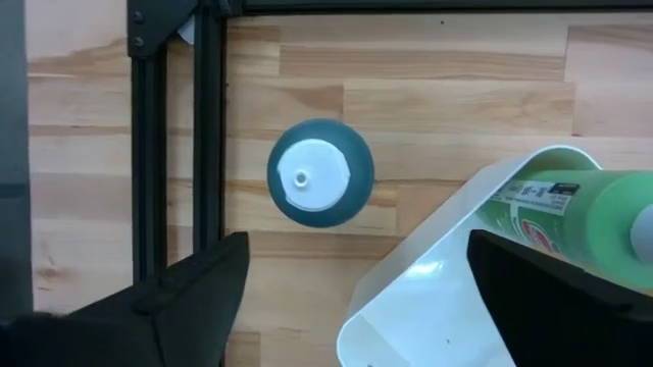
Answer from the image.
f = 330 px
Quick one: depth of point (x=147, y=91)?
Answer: 27.3 cm
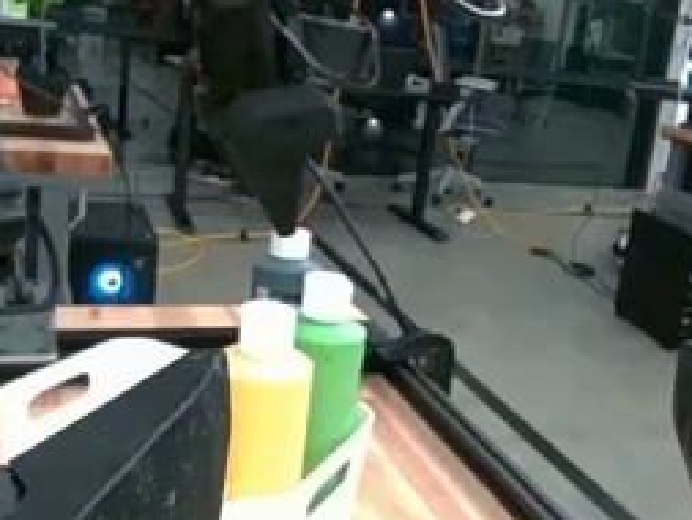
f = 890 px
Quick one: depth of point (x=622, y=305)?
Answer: 384.6 cm
